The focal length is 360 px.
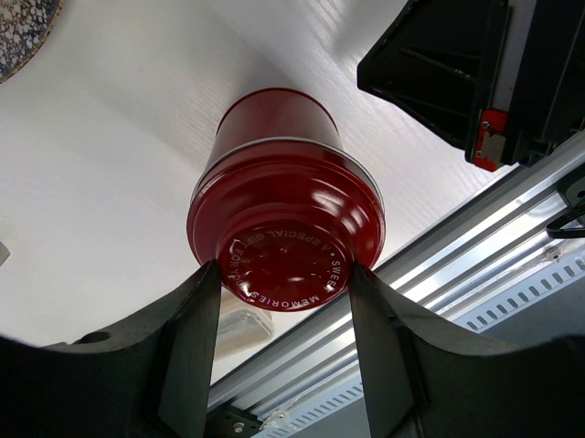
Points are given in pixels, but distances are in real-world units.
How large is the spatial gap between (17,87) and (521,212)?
14.57 inches

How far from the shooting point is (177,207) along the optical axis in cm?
27.2

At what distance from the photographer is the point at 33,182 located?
0.838 feet

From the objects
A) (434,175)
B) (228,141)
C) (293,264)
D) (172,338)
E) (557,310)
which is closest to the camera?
(172,338)

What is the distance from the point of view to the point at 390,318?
3.46 inches

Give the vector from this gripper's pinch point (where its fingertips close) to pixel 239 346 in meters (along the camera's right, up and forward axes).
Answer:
(-0.049, -0.097, 0.184)

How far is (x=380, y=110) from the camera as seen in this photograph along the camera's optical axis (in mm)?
235

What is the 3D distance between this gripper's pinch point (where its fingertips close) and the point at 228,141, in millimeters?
65

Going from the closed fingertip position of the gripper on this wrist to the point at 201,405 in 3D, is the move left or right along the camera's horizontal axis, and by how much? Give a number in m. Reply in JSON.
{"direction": "left", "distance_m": 0.026}

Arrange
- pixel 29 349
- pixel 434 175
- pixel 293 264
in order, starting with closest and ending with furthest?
pixel 29 349
pixel 293 264
pixel 434 175

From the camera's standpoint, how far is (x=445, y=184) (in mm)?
269

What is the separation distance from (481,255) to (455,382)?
29.3 centimetres

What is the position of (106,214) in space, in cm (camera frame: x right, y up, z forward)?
(-14.4, 0.6, 27.3)

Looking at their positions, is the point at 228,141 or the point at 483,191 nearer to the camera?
the point at 228,141

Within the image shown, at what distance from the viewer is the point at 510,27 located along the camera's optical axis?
0.297 ft

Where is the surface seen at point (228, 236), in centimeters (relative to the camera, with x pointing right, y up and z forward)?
(-2.4, -0.5, 13.2)

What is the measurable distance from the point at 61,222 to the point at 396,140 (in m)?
0.260

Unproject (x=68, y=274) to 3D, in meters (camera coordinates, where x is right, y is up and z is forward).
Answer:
(-0.196, -0.045, 0.306)

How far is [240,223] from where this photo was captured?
131mm

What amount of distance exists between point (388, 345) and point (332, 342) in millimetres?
297

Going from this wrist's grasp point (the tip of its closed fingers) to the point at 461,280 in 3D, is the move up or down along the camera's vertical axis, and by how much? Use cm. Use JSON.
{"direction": "down", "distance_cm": 3.5}

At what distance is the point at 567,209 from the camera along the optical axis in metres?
0.284

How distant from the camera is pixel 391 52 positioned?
0.154 metres

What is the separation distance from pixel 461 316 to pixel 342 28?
0.289 meters

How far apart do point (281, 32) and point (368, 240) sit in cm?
13.9

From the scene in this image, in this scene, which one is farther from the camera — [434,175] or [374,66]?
[434,175]

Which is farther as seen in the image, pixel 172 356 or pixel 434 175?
pixel 434 175
